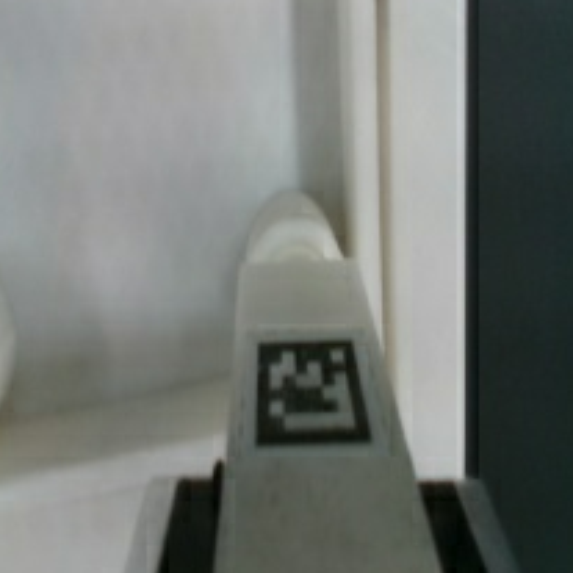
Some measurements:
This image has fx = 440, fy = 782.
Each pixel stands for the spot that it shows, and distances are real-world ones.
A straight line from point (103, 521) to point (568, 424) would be 16.5 cm long.
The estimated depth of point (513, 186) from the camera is 15.1 cm.
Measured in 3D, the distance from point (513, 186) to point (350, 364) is 10.0 cm.
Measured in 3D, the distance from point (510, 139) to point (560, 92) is 1.8 cm.
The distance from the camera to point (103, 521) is 13.3 cm.
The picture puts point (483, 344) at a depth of 15.9 cm.
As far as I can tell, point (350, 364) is 8.1 cm from the camera.
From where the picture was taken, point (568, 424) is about 16.5 cm away.
